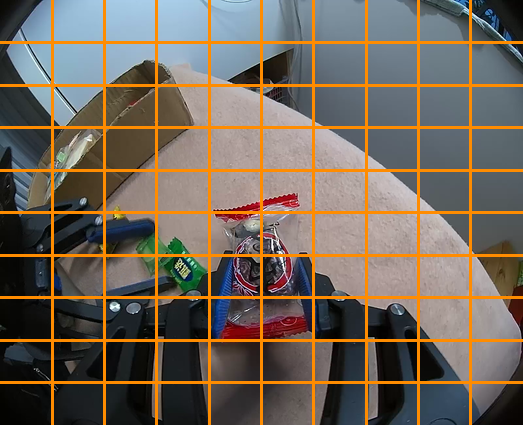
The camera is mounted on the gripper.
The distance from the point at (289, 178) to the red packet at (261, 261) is 7.4 cm.
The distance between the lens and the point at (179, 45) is 30.1 cm.
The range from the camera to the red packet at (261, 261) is 10.3 cm.
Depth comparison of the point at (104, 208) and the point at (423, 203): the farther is the point at (104, 208).
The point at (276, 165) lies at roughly 15.9 cm from the camera.
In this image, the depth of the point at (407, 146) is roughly 47.8 cm.
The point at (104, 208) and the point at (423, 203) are 30.9 cm apart.
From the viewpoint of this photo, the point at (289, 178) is 15.3 cm away.
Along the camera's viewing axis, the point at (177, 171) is 17.3 cm out.
